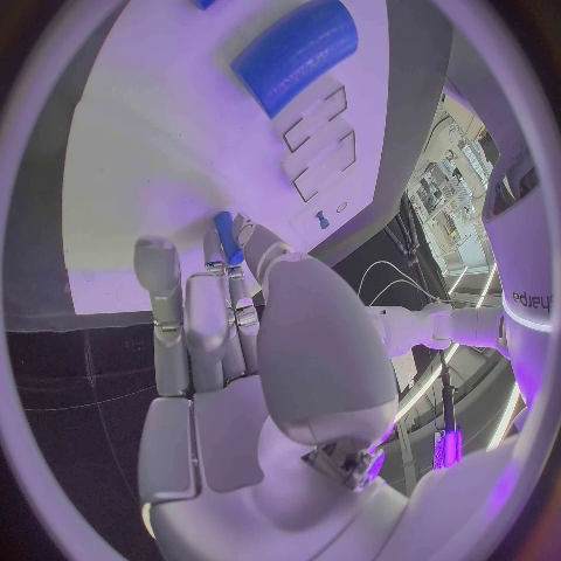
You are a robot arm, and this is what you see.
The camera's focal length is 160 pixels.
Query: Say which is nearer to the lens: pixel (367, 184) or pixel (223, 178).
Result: Pixel (223, 178)
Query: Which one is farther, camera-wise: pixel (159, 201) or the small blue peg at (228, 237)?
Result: The small blue peg at (228, 237)
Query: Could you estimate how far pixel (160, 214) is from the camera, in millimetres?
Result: 97mm
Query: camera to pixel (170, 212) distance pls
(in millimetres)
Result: 102mm
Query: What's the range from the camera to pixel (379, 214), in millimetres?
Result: 399mm
